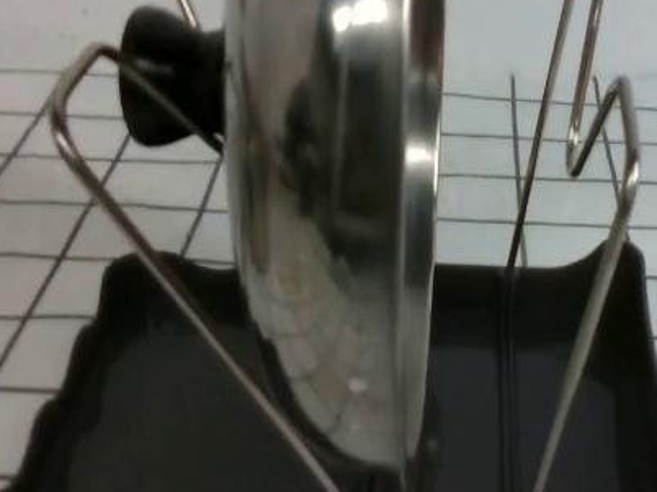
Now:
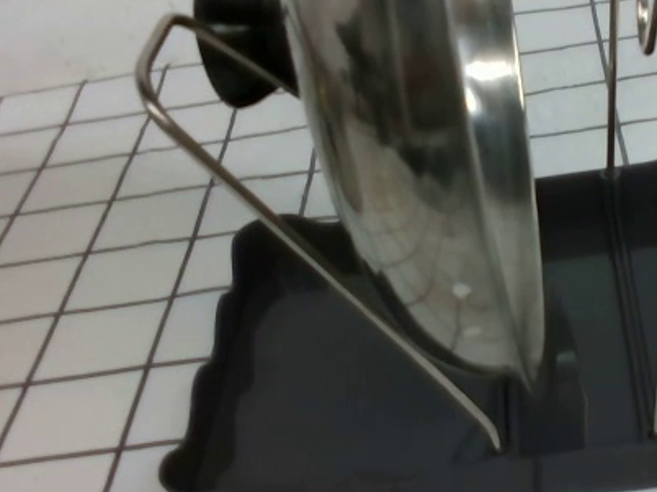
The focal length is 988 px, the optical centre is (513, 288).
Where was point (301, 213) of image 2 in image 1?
[183, 253]
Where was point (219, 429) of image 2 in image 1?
[54, 471]
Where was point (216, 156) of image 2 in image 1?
[102, 176]
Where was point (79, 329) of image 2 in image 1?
out of view
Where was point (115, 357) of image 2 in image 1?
out of view
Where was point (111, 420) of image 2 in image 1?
out of view
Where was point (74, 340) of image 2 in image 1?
out of view
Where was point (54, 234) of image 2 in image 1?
out of view
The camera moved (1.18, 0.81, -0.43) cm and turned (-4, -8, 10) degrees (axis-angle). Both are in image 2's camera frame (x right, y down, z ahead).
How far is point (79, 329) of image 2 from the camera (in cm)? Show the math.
Same point in image 1: out of view, so can't triangulate
Depth by eye: about 41.0 cm
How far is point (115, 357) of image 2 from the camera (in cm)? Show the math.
Same point in image 1: out of view, so can't triangulate
Depth by eye: about 39.6 cm
